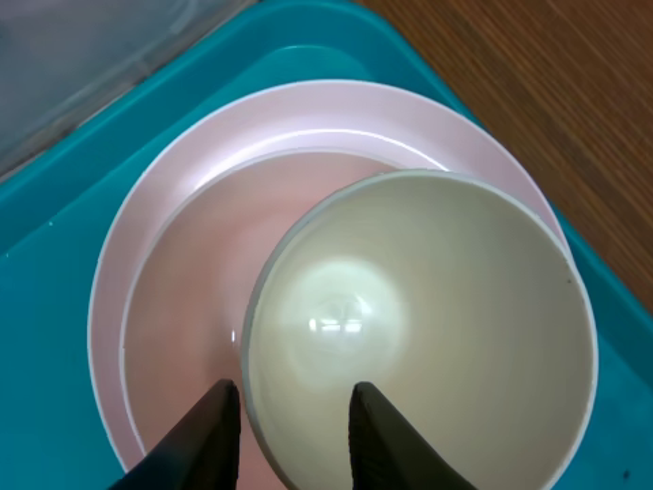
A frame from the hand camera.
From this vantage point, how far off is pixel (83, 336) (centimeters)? 16.5 cm
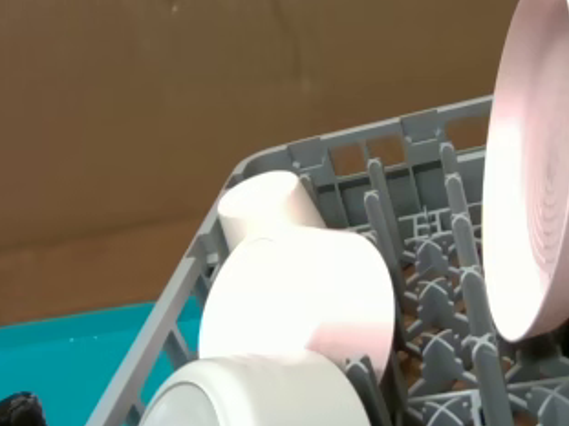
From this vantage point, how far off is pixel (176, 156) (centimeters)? 67.6 cm
